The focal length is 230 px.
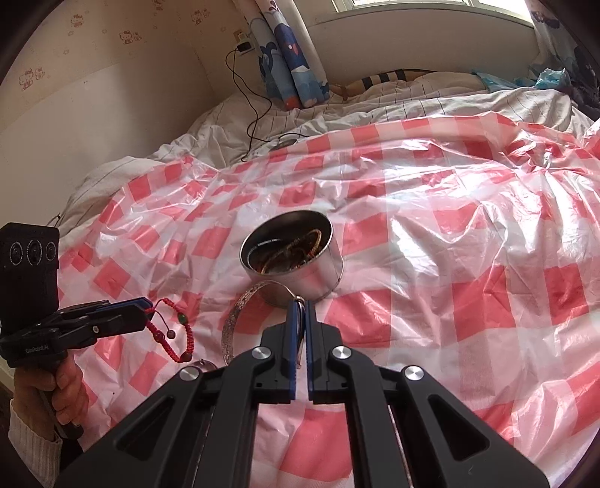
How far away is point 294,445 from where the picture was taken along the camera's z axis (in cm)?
11.7

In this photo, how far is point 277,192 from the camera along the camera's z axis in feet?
1.259

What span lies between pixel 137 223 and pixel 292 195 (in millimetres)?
320

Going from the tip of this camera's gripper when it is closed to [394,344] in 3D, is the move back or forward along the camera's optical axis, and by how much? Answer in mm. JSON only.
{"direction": "forward", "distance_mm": 24}

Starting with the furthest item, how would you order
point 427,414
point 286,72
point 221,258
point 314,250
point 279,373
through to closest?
point 286,72
point 221,258
point 314,250
point 279,373
point 427,414

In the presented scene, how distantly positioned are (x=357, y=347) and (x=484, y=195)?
9.12 inches

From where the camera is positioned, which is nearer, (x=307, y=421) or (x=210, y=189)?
(x=307, y=421)

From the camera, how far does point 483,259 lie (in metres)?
0.154

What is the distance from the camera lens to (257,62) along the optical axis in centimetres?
79.9

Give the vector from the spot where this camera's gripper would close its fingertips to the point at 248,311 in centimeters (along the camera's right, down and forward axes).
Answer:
(-5.5, 2.4, 9.7)

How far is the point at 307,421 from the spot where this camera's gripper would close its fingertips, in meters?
0.083

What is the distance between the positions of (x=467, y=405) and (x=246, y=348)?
0.184 metres

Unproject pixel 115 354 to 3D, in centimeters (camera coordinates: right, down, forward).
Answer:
(-27.2, 14.9, 22.9)

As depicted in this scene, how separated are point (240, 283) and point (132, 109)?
922 millimetres

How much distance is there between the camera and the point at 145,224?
1.280 ft

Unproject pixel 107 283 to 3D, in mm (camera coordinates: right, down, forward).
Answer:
(-335, 54, 290)

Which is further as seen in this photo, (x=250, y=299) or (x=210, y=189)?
(x=210, y=189)

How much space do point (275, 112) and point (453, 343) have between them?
0.879 m

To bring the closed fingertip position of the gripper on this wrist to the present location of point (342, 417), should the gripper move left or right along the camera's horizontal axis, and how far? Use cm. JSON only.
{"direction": "right", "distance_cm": 2.6}

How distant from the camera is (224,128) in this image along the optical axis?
0.708 metres

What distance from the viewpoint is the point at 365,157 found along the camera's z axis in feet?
1.242

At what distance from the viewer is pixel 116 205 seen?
1.167ft

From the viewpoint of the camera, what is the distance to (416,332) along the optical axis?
15.3 centimetres

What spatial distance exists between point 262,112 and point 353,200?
672 millimetres

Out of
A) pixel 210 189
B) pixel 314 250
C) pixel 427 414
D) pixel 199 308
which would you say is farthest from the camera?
pixel 210 189

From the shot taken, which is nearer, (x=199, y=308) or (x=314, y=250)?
(x=314, y=250)

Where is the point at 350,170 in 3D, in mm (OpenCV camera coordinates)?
(83, -140, 373)
